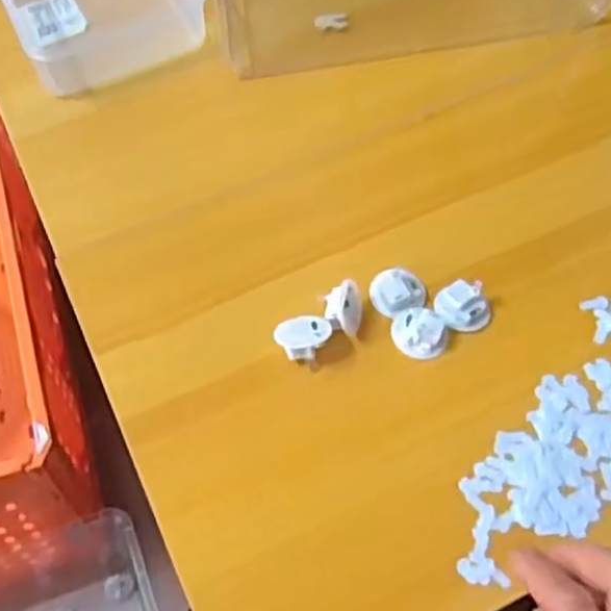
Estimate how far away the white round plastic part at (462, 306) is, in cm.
46.6
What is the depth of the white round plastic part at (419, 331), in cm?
46.2
